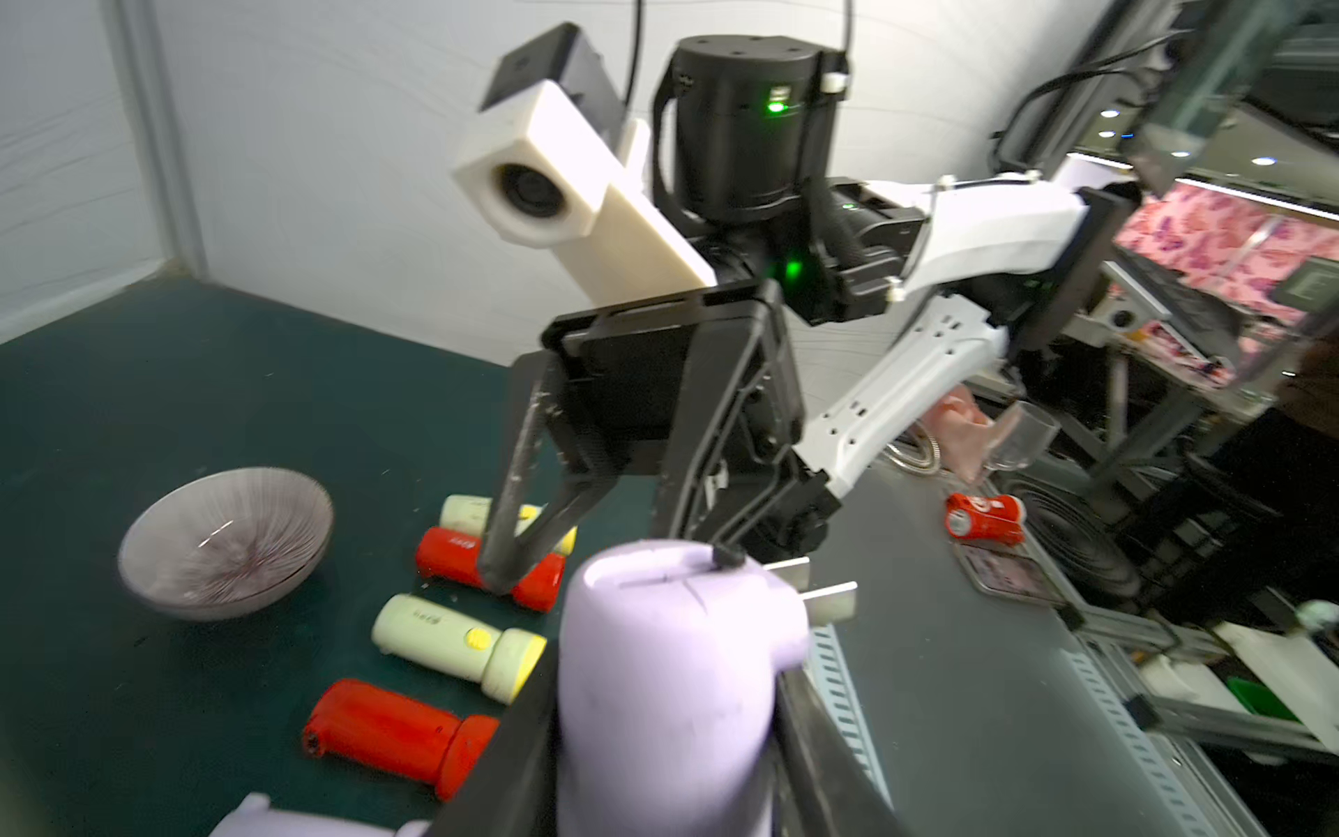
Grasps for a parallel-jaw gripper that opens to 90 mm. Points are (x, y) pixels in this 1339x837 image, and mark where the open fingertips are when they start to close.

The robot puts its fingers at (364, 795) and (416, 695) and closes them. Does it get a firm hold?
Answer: Yes

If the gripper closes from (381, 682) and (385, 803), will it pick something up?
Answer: Yes

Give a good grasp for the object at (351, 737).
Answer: [[363, 795], [416, 695]]

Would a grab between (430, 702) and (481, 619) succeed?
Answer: Yes

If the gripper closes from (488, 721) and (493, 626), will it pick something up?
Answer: Yes

